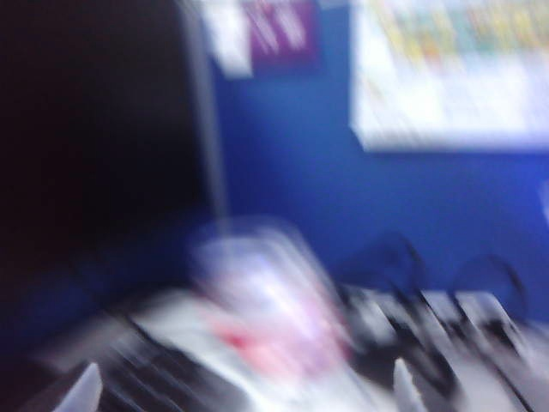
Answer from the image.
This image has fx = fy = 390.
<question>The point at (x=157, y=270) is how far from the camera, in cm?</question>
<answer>60.0 cm</answer>
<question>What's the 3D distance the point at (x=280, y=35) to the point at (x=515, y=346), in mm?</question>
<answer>515 mm</answer>
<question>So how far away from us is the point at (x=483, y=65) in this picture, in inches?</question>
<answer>19.1 in</answer>
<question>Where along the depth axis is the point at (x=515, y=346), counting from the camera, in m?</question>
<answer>0.427 m</answer>
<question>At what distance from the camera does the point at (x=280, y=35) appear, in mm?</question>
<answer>596 mm</answer>
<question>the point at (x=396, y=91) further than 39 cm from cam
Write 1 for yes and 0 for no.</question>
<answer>1</answer>
